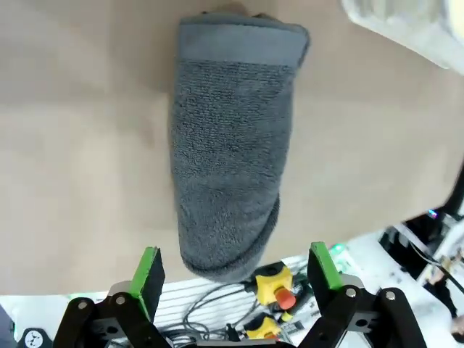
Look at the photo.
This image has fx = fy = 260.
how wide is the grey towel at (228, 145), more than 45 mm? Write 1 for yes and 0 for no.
1
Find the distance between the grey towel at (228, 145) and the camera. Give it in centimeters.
Close to 15.9 cm.
